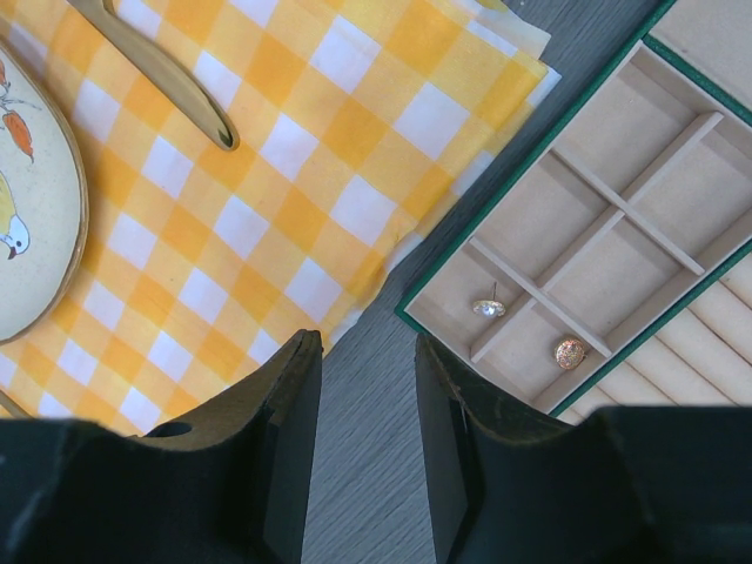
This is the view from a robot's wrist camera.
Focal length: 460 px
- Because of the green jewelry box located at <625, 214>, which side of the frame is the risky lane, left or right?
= right
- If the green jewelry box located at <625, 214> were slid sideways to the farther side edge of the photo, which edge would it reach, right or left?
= left
